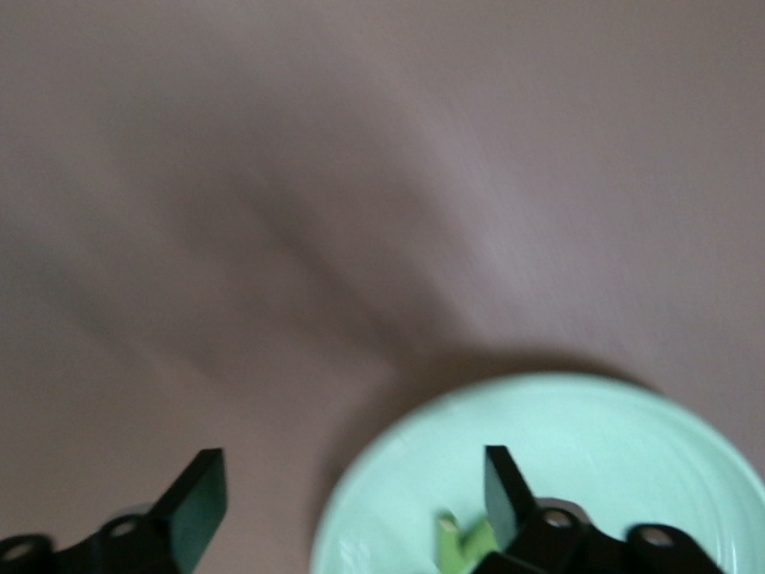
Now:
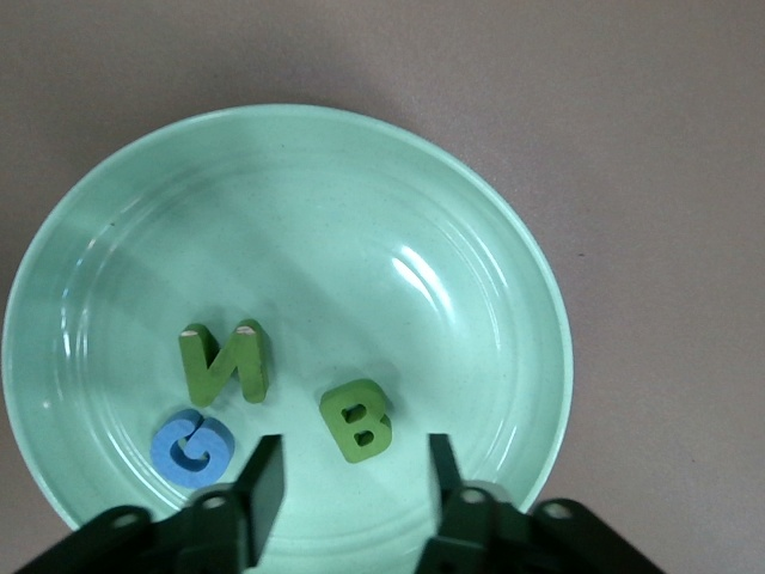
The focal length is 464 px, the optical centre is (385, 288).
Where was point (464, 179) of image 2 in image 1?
[704, 432]
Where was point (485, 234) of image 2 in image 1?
[709, 465]
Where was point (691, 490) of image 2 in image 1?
out of view
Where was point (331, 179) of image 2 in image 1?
[579, 411]
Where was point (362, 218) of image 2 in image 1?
[597, 438]
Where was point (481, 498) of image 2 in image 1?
on the gripper
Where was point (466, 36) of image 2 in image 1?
[695, 299]
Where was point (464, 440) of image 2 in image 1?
out of view
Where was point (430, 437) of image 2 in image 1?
on the gripper
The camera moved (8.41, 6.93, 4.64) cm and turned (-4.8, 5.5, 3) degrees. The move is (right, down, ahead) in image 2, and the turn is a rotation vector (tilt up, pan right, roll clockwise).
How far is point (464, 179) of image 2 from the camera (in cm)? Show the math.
Same point in image 1: (704, 432)
Lens distortion: small
Without the rotation = (704, 432) rotated by (4.8, -5.5, -3) degrees = (642, 369)
Shift in y = 369 - 179 = 190 px
Pixels from centre = 369 - 288 = 81 px
Depth = (focal length * move down - pixels from centre * move ahead) / shift = (464 * 6.93 - 81 * 4.64) / 190 = (3215.52 - 375.84) / 190 = 2839.68 / 190 = 14.9 cm
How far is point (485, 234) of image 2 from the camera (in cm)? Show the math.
Same point in image 1: (709, 465)
Lens distortion: small
Without the rotation = (709, 465) rotated by (4.8, -5.5, -3) degrees = (647, 398)
Shift in y = 398 - 234 = 164 px
Pixels from centre = 398 - 288 = 110 px
Depth = (focal length * move down - pixels from centre * move ahead) / shift = (464 * 6.93 - 110 * 4.64) / 164 = (3215.52 - 510.4) / 164 = 2705.12 / 164 = 16.5 cm
